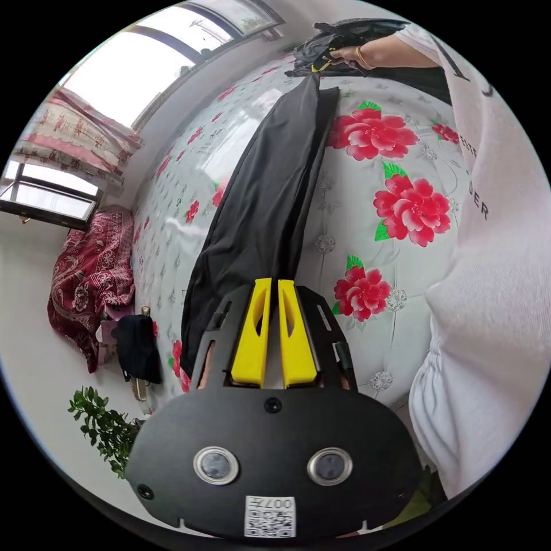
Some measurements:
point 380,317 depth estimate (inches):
7.5
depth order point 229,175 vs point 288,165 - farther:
point 229,175
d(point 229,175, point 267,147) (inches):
5.3
